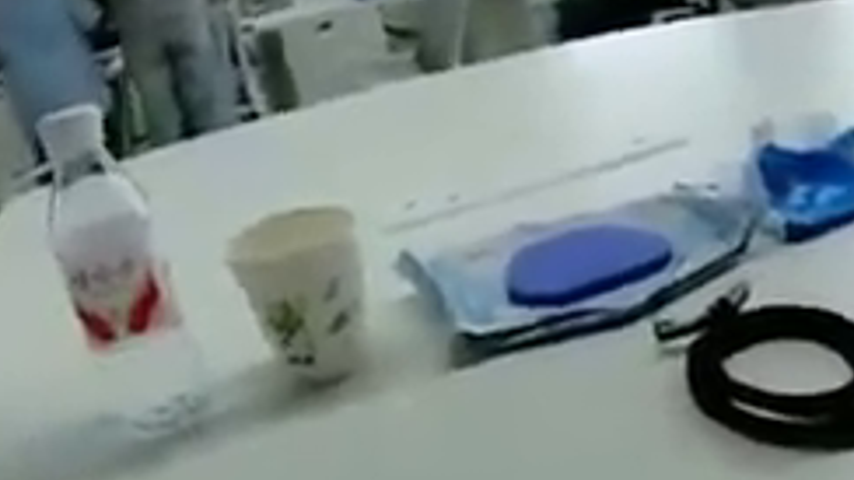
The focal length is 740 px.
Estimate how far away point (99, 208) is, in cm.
33.5
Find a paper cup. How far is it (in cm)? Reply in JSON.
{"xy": [295, 264], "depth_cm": 36.5}
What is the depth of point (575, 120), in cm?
78.1
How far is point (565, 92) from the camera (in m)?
0.902
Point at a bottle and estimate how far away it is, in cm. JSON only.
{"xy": [103, 215], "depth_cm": 33.5}
